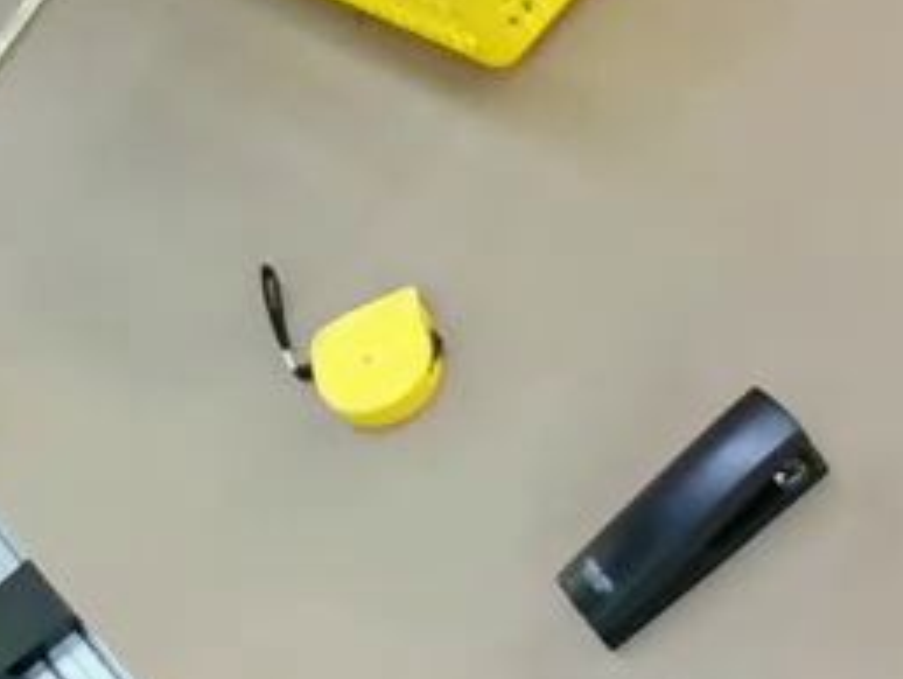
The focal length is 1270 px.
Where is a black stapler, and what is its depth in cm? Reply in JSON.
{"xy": [754, 460], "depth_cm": 46.5}
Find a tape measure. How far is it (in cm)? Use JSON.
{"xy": [372, 362], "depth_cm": 59.3}
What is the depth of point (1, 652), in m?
0.797
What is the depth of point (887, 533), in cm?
47.5
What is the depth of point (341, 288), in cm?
65.2
